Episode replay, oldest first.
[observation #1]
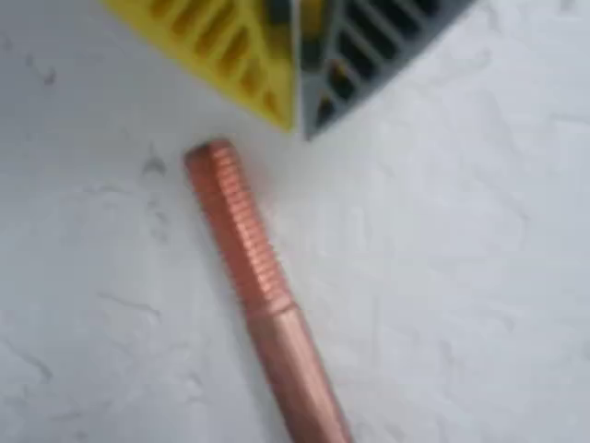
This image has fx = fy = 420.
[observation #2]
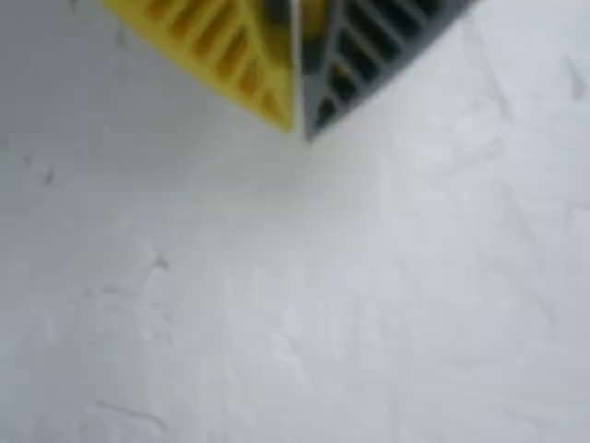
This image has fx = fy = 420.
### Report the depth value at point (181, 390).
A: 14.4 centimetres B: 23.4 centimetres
A: 14.4 centimetres

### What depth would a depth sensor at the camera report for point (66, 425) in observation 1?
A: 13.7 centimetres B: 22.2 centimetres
A: 13.7 centimetres

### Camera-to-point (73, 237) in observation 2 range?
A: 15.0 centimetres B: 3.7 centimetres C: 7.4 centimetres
A: 15.0 centimetres

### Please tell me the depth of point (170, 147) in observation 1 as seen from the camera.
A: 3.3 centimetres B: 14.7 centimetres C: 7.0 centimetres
B: 14.7 centimetres

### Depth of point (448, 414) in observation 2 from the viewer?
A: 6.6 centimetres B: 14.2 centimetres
B: 14.2 centimetres

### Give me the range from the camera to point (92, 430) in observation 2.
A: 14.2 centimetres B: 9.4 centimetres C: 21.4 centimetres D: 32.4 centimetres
A: 14.2 centimetres

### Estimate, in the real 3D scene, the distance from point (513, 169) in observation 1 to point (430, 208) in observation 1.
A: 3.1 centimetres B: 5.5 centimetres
A: 3.1 centimetres

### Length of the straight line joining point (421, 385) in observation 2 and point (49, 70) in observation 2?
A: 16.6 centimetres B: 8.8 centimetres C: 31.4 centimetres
A: 16.6 centimetres

